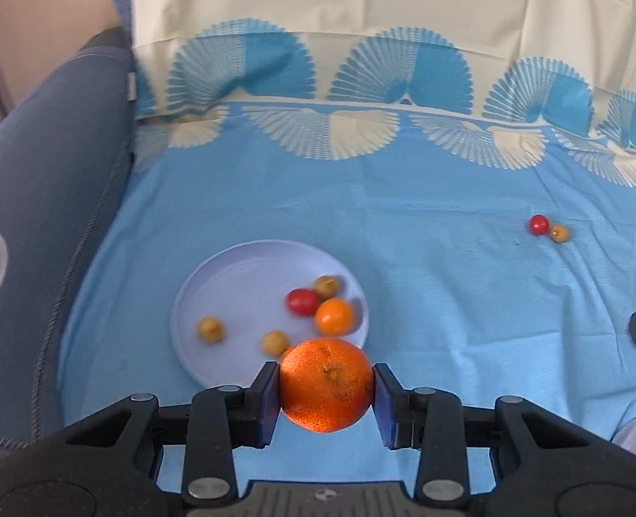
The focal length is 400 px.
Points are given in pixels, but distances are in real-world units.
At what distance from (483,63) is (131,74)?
0.636 metres

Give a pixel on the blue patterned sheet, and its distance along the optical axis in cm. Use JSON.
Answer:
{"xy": [447, 293], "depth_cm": 44.5}

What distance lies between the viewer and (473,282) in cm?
45.8

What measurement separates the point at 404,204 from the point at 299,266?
185 mm

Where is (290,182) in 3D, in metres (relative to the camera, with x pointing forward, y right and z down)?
(0.559, -0.039, -0.108)

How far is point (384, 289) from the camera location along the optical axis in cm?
45.0

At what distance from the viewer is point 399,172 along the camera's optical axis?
58.5 cm

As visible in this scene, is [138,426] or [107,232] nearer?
[138,426]

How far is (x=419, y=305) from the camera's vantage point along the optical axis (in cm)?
43.5

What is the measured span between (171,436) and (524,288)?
1.536 ft

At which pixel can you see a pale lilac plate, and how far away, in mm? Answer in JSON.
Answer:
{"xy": [227, 288], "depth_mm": 430}

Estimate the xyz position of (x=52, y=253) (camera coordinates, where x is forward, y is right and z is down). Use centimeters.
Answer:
(37.3, -29.5, -0.8)

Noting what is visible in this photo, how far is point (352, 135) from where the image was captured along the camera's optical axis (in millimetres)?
635

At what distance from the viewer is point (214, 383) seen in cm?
35.3

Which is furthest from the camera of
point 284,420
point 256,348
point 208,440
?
point 256,348

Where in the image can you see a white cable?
(4, 263)

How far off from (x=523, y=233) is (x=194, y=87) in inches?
22.63

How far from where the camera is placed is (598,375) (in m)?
0.364

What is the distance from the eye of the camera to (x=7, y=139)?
14.91 inches

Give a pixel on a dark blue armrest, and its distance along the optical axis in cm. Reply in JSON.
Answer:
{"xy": [29, 218], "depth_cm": 34.0}

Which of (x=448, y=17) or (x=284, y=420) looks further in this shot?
(x=448, y=17)

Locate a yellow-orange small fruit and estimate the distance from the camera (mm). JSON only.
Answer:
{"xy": [560, 233], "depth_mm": 502}
